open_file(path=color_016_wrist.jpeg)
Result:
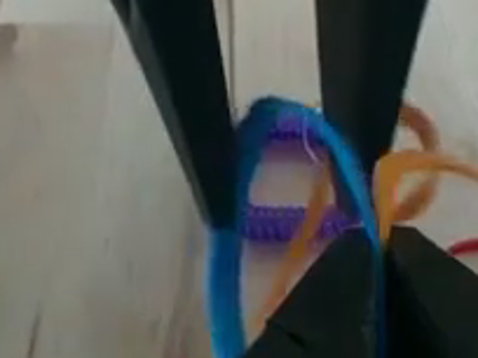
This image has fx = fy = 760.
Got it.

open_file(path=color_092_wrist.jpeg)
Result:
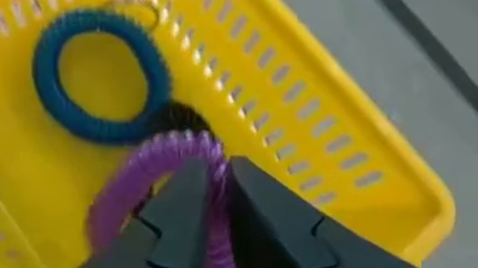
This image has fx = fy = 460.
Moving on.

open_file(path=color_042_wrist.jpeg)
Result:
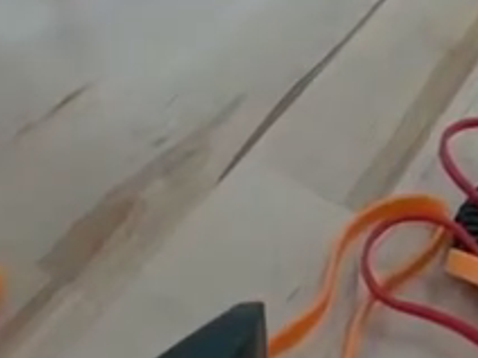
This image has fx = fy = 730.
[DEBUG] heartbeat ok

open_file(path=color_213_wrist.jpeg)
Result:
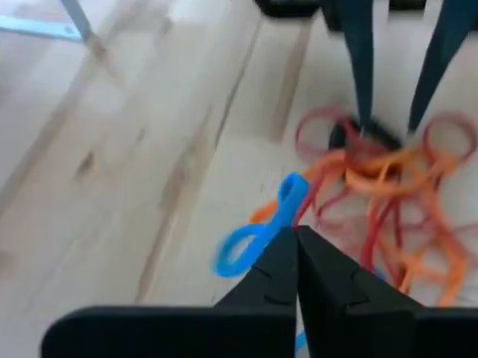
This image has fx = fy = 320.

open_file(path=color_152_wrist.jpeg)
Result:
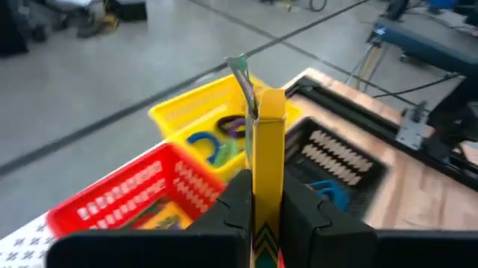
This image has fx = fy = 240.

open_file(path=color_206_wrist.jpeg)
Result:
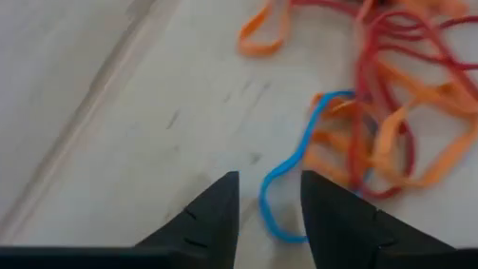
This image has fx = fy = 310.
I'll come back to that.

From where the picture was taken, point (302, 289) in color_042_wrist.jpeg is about 19.4 centimeters away.
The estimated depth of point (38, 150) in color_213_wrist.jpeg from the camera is 24.3 centimeters.
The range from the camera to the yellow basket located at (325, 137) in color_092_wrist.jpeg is 15.4 centimeters.
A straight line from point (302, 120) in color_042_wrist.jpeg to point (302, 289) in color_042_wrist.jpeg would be 6.4 centimeters long.
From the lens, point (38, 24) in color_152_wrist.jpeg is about 221.2 centimeters away.
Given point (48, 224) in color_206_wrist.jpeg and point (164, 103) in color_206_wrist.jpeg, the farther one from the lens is point (164, 103) in color_206_wrist.jpeg.
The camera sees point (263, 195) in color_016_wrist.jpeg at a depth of 24.0 centimeters.
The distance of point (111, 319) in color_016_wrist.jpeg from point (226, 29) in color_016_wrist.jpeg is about 11.9 centimeters.
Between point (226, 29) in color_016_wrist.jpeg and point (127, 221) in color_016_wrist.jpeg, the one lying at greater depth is point (226, 29) in color_016_wrist.jpeg.
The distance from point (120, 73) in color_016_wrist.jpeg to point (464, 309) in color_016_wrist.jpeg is 21.0 centimeters.
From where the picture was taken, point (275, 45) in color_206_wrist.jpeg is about 15.4 centimeters away.
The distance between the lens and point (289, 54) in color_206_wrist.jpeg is 15.5 centimeters.
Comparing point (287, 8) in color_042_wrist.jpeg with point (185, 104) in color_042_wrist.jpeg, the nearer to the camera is point (185, 104) in color_042_wrist.jpeg.
